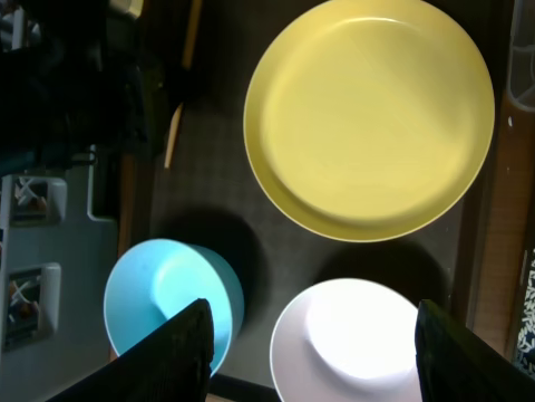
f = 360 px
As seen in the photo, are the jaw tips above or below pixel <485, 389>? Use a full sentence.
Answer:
The jaw tips appear above pixel <485, 389> in the photo.
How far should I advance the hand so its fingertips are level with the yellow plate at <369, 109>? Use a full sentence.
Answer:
The approach depth from the fingertips to the yellow plate at <369, 109> is about 0.214 meters.
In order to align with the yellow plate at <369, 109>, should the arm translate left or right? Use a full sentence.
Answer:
The side of the gripper that the yellow plate at <369, 109> is on is the right.
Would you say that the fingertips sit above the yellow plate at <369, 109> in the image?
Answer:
No.
